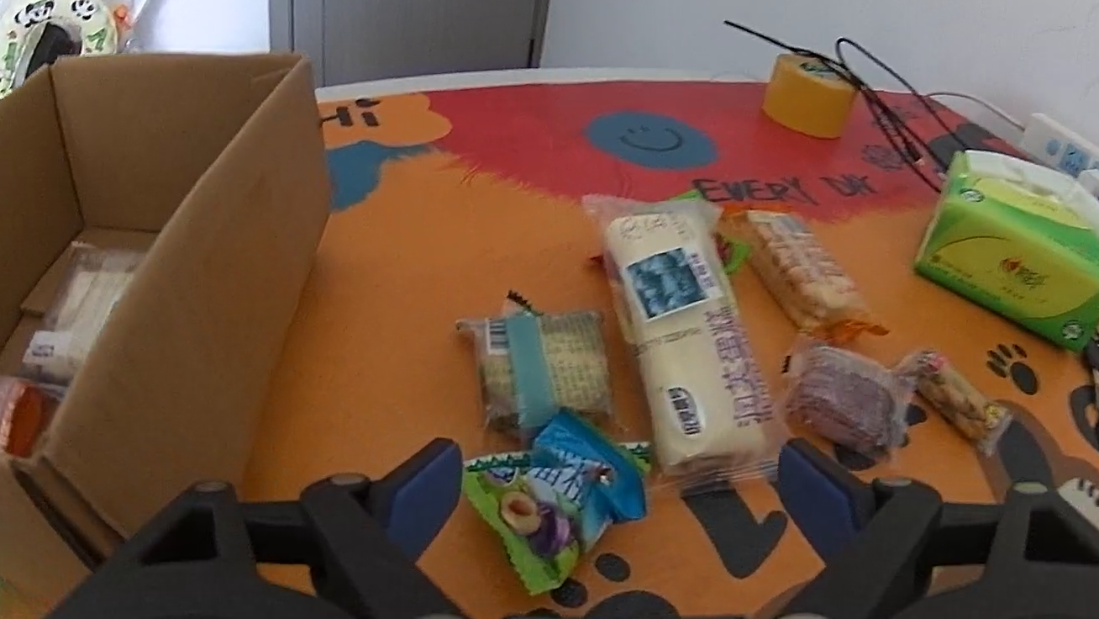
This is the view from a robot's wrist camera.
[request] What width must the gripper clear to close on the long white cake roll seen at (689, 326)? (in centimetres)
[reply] About 4.3 cm.
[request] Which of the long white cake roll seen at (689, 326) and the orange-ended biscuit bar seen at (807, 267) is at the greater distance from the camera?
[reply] It would be the orange-ended biscuit bar.
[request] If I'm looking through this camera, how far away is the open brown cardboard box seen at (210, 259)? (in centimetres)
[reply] About 15.0 cm.
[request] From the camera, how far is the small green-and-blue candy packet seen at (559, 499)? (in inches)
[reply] Looks like 7.2 in.
